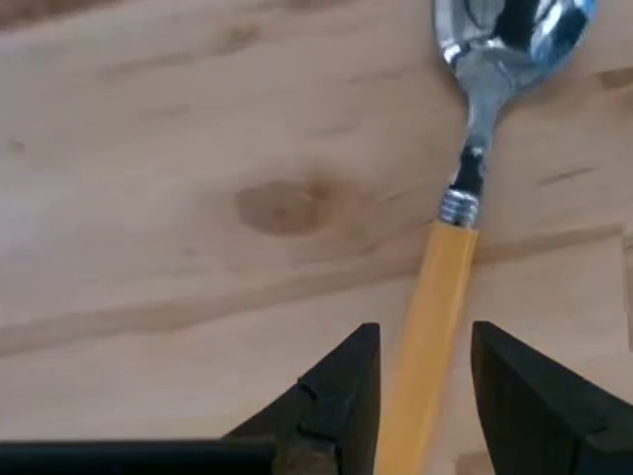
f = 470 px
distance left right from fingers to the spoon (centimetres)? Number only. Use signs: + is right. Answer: 2.2
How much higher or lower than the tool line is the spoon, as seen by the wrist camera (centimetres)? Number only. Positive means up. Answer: 6.7
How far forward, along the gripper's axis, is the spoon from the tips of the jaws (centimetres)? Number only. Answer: 4.0
